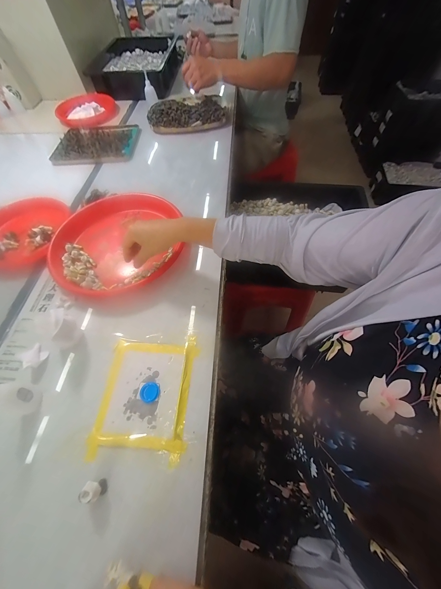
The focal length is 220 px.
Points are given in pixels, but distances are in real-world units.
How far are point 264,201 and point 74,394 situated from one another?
2.443ft

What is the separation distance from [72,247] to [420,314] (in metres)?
0.613

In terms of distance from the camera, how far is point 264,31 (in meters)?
0.808

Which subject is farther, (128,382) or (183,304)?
(183,304)

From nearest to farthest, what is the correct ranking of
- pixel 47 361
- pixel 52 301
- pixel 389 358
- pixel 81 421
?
pixel 389 358 → pixel 81 421 → pixel 47 361 → pixel 52 301

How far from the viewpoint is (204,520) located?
27.9 cm

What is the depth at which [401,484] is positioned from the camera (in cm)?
16.8

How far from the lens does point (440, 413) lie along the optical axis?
16.3 cm

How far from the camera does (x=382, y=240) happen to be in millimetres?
225

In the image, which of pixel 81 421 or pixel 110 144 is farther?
pixel 110 144

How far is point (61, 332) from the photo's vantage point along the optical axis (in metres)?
0.361

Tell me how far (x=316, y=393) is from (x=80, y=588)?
0.352m

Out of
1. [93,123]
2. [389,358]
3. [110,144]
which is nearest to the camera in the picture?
[389,358]

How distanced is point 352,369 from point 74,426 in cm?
39.5

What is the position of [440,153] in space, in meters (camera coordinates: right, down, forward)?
(1.608, -1.030, 1.607)

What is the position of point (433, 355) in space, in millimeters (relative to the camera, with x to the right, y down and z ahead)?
(167, 48, 172)

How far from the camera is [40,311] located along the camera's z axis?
1.448ft

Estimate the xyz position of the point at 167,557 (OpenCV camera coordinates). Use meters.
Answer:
(-0.065, 0.322, 0.270)

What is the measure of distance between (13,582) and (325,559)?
0.384 m

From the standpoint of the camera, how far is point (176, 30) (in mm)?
1606

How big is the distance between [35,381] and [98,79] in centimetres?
121.8

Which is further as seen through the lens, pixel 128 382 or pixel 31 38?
pixel 31 38

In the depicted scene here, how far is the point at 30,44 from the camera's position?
0.804 m
